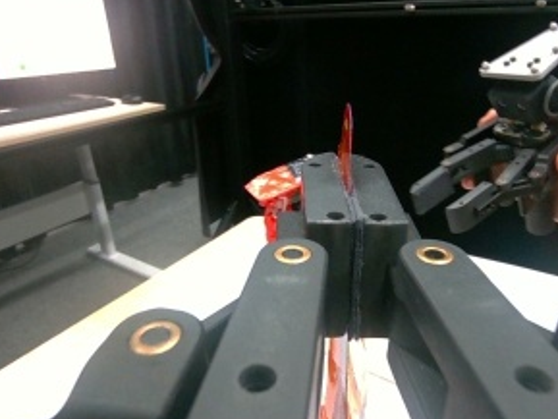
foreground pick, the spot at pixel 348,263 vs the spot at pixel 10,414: the spot at pixel 348,263
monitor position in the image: 8,26
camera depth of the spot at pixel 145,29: 2.4 metres
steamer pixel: steamer not found
